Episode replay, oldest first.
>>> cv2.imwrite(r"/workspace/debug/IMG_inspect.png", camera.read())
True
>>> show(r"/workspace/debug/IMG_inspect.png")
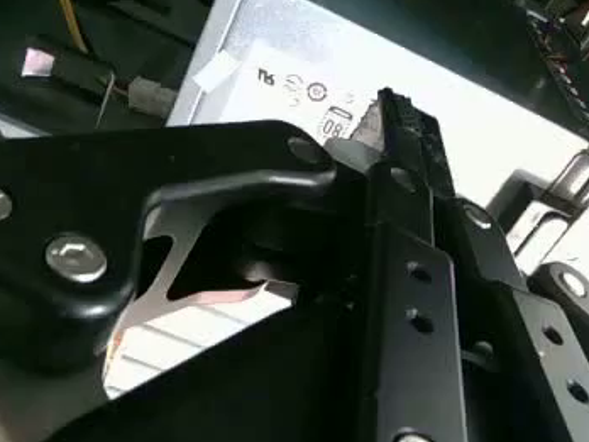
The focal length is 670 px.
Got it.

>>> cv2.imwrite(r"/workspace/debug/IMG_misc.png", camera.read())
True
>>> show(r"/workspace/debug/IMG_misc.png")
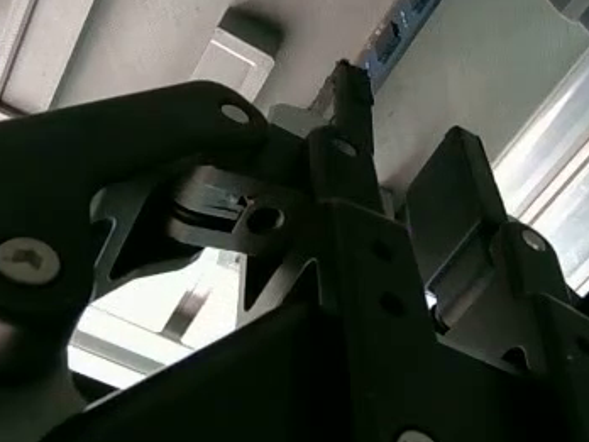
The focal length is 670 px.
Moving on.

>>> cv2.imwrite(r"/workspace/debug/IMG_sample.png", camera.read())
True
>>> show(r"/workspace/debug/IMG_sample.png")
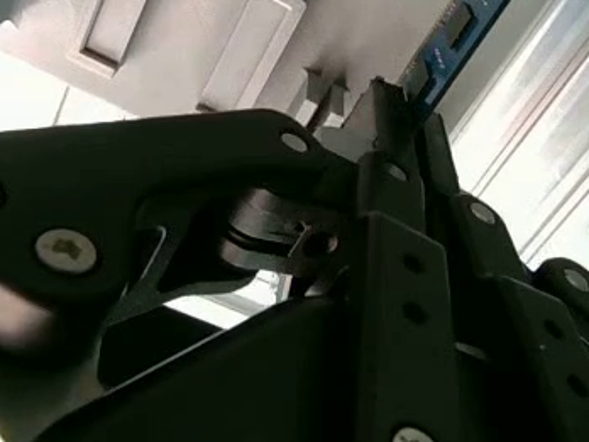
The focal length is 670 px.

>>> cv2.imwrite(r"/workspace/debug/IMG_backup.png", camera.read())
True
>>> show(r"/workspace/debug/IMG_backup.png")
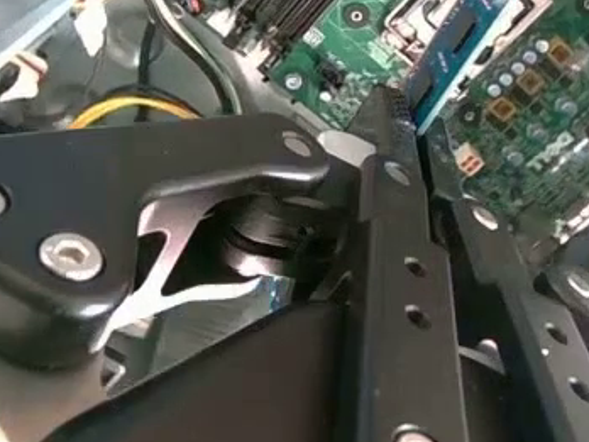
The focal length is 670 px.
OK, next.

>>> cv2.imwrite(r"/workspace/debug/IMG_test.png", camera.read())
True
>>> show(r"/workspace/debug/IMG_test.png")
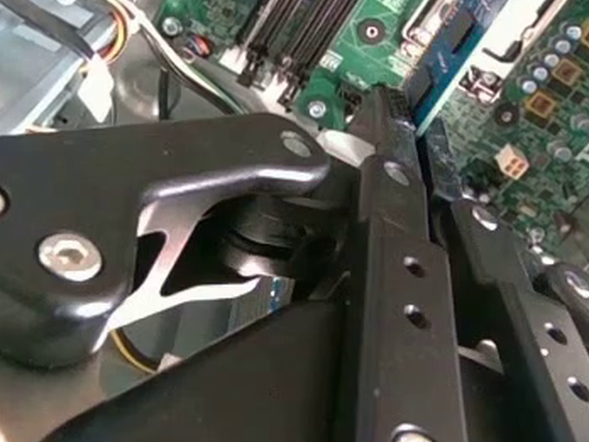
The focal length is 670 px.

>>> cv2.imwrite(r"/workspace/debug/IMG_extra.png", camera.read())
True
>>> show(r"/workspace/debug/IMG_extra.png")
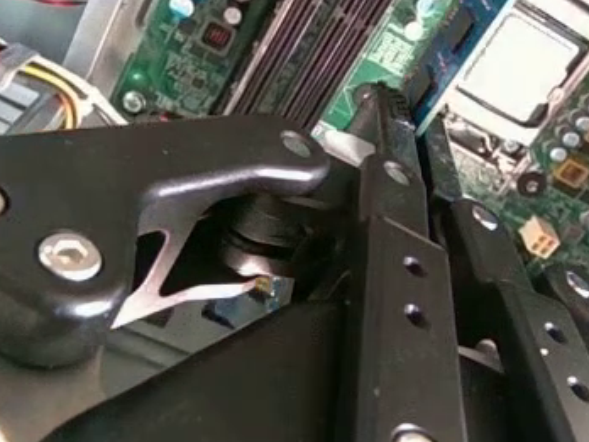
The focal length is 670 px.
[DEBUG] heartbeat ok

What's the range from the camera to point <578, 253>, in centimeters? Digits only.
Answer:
27.4
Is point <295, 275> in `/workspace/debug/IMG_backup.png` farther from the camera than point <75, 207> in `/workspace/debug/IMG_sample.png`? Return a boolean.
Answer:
true
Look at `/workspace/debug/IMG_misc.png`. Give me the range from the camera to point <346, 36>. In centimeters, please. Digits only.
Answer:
18.1
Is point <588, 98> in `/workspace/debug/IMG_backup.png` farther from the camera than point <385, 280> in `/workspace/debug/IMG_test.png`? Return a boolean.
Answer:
true
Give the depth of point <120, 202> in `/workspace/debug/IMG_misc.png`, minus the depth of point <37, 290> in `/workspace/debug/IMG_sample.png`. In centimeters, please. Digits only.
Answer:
2.1
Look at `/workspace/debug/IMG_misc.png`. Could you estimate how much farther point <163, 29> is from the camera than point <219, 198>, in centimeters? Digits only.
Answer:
7.4
